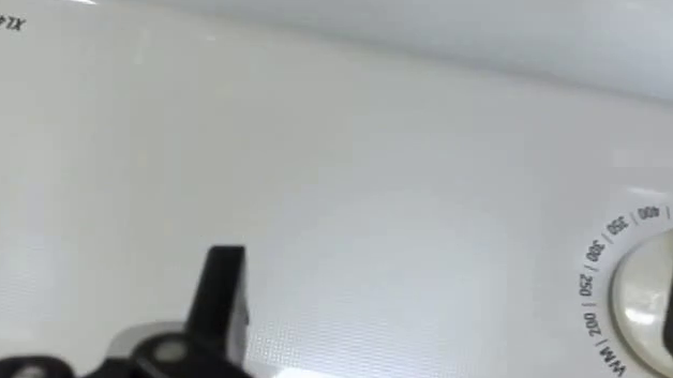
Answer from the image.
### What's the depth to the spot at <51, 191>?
27.0 centimetres

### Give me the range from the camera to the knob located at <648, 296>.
26.3 centimetres

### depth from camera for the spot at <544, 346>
26.3 centimetres

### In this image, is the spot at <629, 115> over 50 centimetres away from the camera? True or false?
false

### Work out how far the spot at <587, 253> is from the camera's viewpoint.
27.6 centimetres

